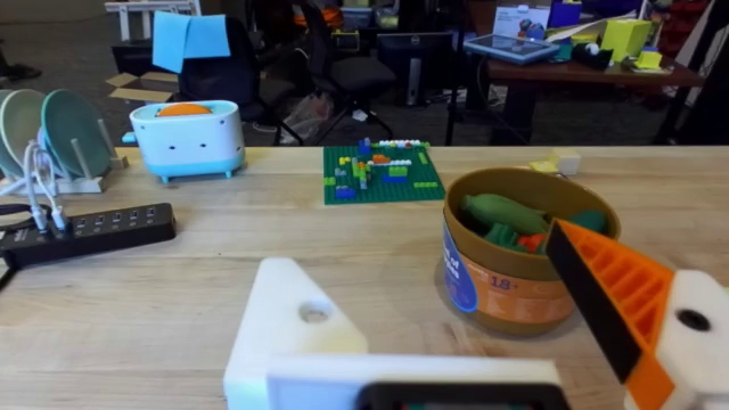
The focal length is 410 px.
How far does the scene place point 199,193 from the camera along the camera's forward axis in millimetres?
551

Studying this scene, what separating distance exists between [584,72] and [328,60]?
4.806 ft

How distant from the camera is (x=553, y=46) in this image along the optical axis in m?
1.52

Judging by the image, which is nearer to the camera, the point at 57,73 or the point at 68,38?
the point at 57,73

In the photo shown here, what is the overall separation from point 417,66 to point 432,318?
10.747 feet

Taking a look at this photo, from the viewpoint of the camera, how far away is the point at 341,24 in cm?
354.7

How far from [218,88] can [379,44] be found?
1856mm

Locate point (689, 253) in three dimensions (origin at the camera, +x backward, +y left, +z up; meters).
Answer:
(-0.456, -0.361, -0.048)

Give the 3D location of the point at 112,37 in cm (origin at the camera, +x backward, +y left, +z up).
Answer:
(-454.1, 272.9, 188.8)

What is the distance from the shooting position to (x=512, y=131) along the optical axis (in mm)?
1626

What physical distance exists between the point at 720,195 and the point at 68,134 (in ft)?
2.74

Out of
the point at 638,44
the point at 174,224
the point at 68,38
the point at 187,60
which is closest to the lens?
the point at 174,224

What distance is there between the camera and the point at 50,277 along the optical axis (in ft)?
1.38

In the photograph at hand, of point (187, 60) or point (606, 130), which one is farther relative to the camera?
point (606, 130)

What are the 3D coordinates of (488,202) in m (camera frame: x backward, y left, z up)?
(-0.385, -0.117, 0.007)

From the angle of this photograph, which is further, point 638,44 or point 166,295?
point 638,44

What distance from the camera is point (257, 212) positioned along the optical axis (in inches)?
20.26

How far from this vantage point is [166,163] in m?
0.54

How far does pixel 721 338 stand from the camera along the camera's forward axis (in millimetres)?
103

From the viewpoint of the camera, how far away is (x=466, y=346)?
1.155 feet

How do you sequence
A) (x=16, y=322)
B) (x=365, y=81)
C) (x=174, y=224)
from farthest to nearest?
1. (x=365, y=81)
2. (x=174, y=224)
3. (x=16, y=322)

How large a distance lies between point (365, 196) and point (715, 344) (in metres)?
0.45

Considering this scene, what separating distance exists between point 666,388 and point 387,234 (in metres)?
0.38
